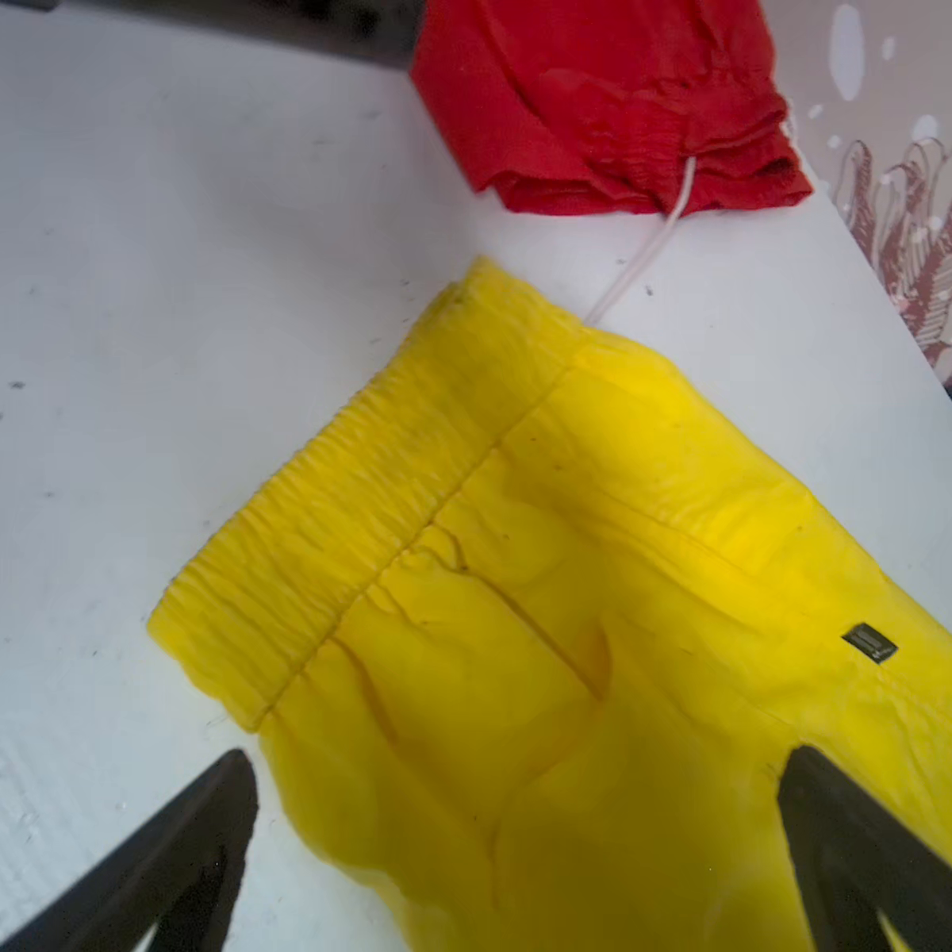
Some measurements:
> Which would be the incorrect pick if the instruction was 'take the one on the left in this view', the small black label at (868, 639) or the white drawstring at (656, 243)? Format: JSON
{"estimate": "the small black label"}
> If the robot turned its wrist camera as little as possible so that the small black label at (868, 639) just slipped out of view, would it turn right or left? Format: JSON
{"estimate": "left"}
